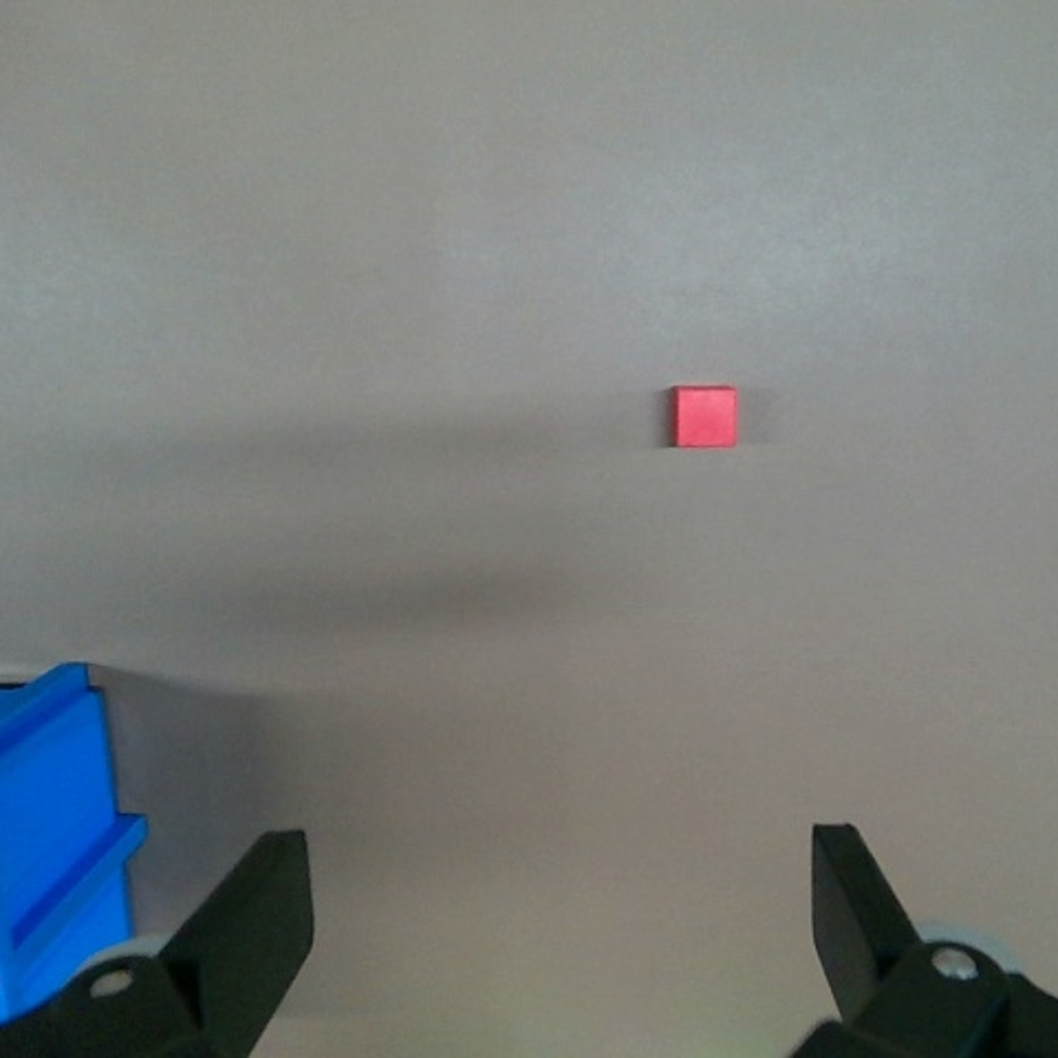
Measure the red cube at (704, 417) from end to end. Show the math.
Physical size ≈ 4.1 cm
Endpoints: (668, 417), (737, 417)
Apparent size = 737 - 668 = 69 px
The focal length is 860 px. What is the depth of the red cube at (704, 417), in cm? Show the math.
Distance from the camera = focal length * physical size / apparent size = 860 * 4.1 / 69 = 51.1 cm
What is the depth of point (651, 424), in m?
0.543
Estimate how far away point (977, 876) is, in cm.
62.2
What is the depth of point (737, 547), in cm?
56.2
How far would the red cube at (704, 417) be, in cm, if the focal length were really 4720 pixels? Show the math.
Distance from the camera = focal length * physical size / apparent size = 4720 * 4.1 / 69 = 280.5 cm
